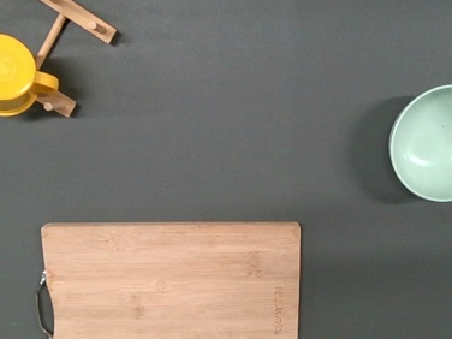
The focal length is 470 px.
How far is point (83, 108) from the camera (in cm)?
57.1
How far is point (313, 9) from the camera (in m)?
0.548
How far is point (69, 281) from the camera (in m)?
0.608
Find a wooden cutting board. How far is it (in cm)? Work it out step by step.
Pixel: (167, 305)
Opposite edges: (53, 306), (297, 306)
Size in pixels = 297 - 53 = 244 px
True size ≈ 32.4 cm
Depth = focal length × true size / size in pixels = 470 × 32.4 / 244 = 62.4 cm
